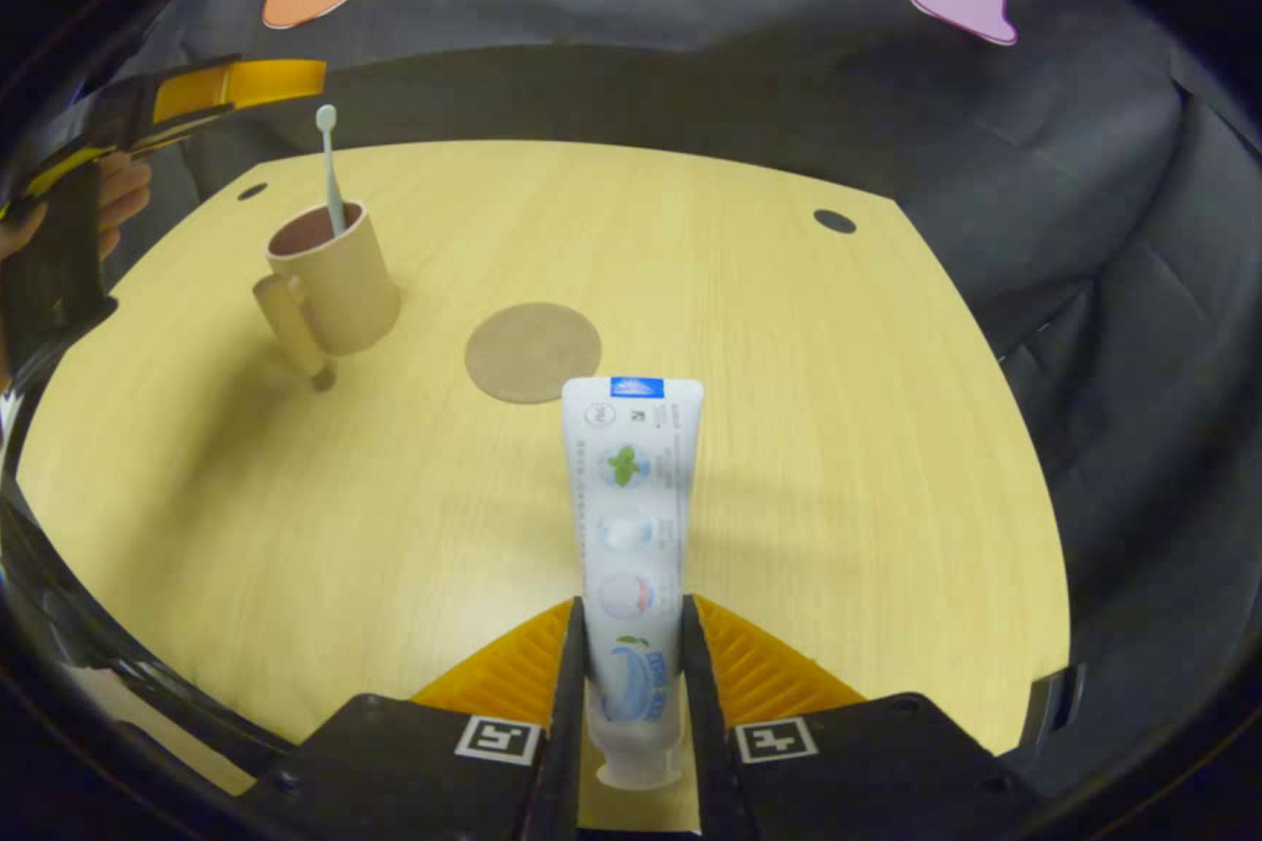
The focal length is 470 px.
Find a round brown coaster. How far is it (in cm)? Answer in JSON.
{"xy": [532, 347], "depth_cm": 31.1}
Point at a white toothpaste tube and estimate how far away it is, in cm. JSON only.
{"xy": [629, 415], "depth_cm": 11.9}
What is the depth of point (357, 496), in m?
0.231
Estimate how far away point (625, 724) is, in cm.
11.4
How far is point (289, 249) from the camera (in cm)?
24.2
